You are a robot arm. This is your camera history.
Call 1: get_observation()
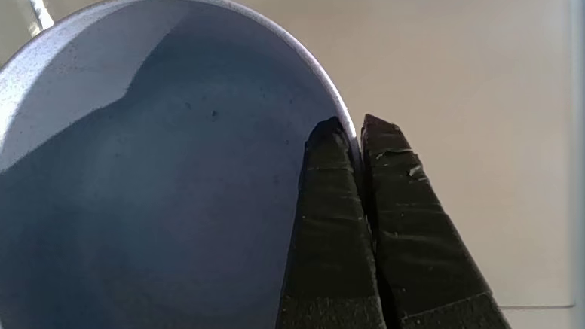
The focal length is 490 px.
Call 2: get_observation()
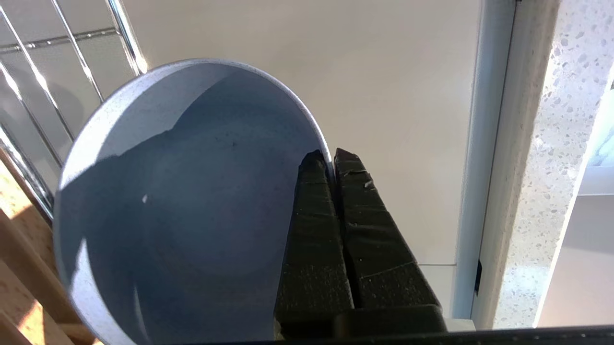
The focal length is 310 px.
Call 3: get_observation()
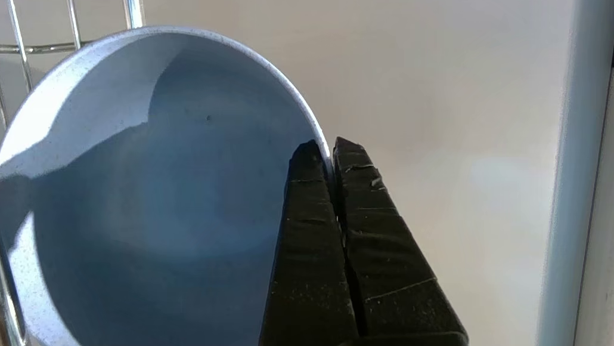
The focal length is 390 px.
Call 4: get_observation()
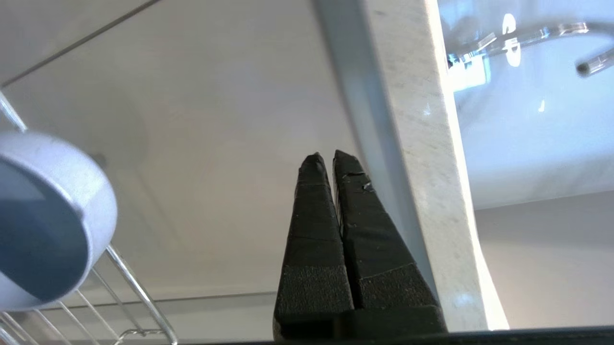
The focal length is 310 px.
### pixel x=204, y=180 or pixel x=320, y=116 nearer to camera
pixel x=320, y=116

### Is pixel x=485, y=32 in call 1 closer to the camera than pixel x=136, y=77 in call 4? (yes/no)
yes

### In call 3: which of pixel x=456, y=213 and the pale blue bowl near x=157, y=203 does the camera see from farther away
pixel x=456, y=213

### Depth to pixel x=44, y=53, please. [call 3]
26.8 cm

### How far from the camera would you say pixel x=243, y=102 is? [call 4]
25.4 cm

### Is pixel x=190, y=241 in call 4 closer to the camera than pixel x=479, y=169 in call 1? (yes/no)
no

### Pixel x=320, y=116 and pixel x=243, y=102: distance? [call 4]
6.3 cm

